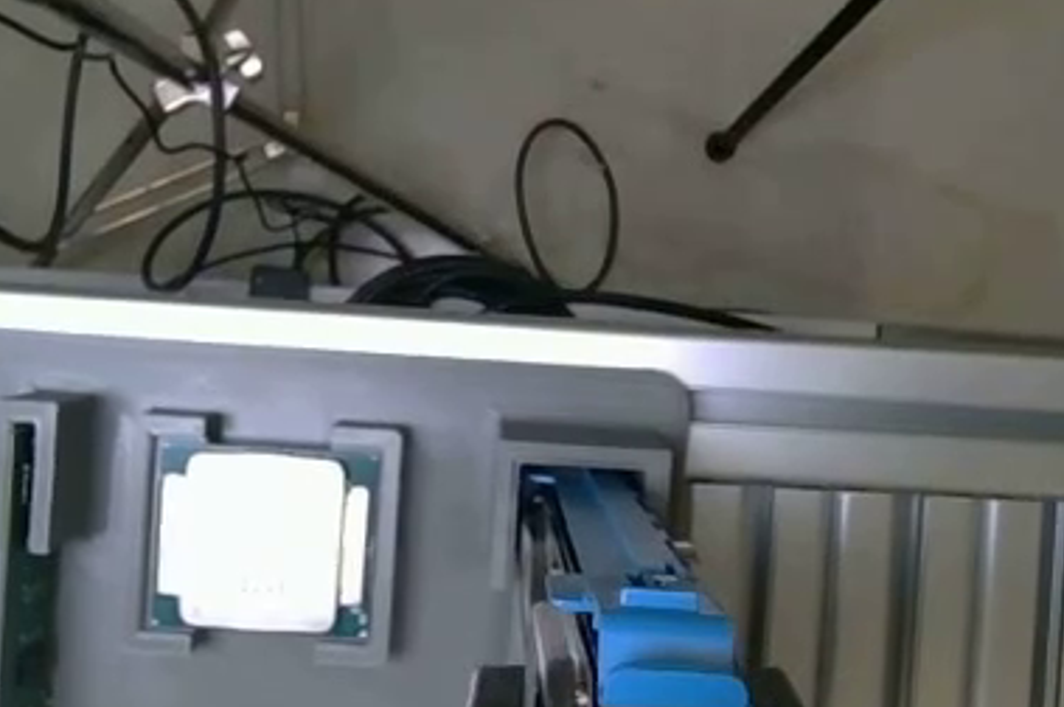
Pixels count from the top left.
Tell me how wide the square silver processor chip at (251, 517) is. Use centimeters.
4.4
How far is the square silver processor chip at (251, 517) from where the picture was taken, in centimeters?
26.1
